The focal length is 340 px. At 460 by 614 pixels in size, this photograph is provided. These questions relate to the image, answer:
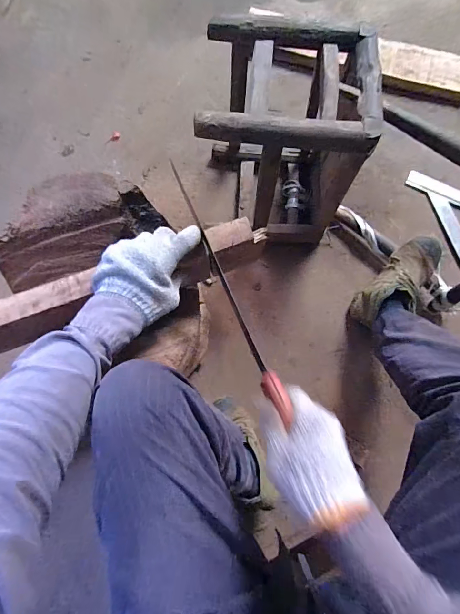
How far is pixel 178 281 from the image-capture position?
0.478m

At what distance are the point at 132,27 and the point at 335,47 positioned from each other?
0.747 m

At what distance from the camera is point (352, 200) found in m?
0.941

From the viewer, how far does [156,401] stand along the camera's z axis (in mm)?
332

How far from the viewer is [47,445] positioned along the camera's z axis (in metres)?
0.293

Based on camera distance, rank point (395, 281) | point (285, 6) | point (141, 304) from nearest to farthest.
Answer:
1. point (141, 304)
2. point (395, 281)
3. point (285, 6)

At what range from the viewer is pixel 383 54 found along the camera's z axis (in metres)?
1.001

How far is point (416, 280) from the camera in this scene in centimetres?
78.1

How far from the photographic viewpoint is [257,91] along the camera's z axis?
590 mm

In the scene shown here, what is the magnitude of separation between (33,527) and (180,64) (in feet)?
3.842

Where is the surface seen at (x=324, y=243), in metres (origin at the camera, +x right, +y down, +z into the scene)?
(0.249, -0.168, 0.903)

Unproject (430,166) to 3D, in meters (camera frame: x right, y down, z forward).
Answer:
(0.555, -0.390, 0.950)

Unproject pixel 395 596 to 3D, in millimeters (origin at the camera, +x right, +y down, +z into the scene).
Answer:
(127, 222, 263)

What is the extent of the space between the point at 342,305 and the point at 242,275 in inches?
10.48

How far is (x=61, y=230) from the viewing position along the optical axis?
505 mm

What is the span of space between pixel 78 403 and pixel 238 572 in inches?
9.36

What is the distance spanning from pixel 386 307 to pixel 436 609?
55.6cm

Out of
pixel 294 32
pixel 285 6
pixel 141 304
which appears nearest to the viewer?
pixel 141 304

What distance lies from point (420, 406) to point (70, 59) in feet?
4.116

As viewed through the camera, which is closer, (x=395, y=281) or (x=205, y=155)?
(x=395, y=281)

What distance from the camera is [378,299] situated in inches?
29.63

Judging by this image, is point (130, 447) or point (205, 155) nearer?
point (130, 447)

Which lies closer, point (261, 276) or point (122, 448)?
point (122, 448)
